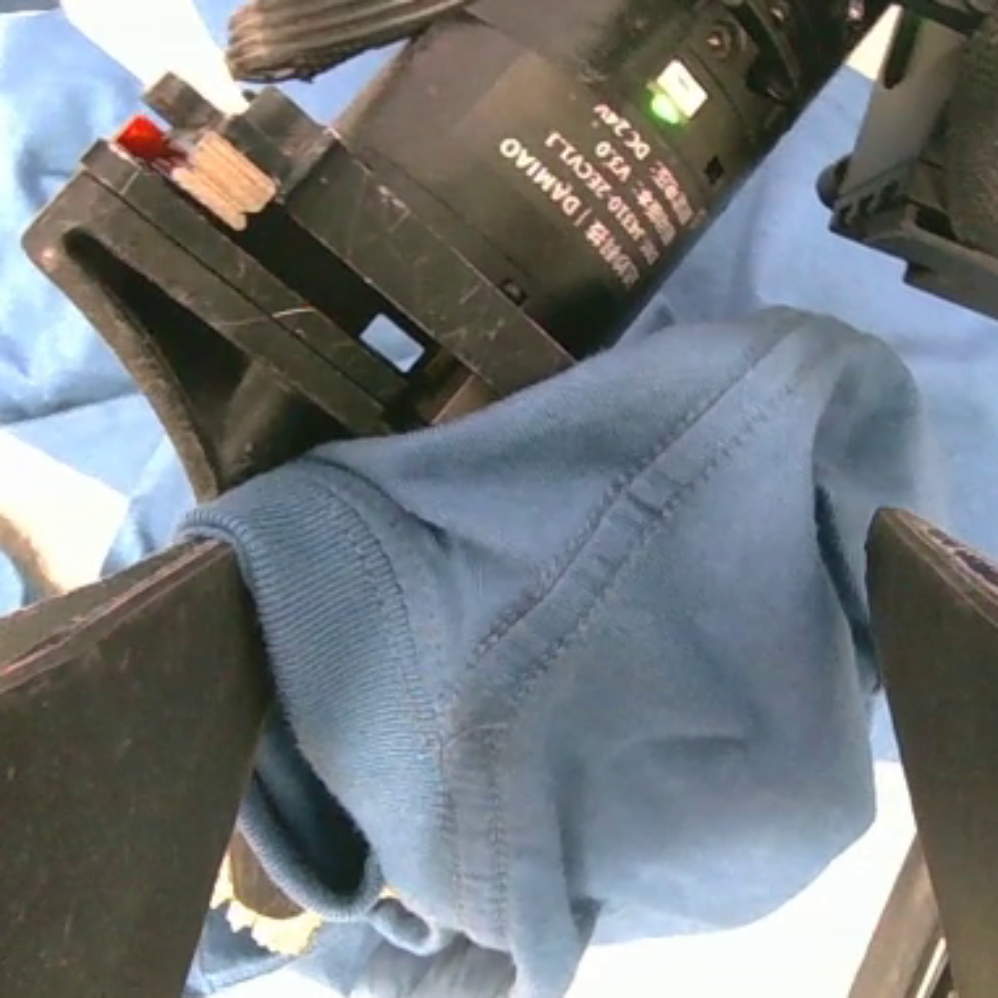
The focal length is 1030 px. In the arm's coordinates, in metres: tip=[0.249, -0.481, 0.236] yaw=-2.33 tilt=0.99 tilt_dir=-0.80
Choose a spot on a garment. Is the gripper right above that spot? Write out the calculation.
Garment: at (564, 616)
Going straight down, the gripper lands at: (576, 521)
Gap right in the image ~ -0.002 m
Gap up in the image ~ -0.012 m
Image right, in the arm's axes = (cos(yaw), sin(yaw)) = (cos(-2.33), sin(-2.33)) = (-0.688, -0.725)
Image up, in the arm's axes = (-sin(yaw), cos(yaw)) = (0.725, -0.688)
Move = gap right * image right + gap up * image up = -0.002 * (-0.688, -0.725) + (-0.012) * (0.725, -0.688) = (-0.007, 0.010) m
New position = tip + move = (0.249, -0.481) + (-0.007, 0.010) = (0.242, -0.471) m
Length of the move = sqrt((-0.007)**2 + 0.010**2) = 0.012 m
Lined up (within 0.02 m)? 0.012 < 0.02, so yes
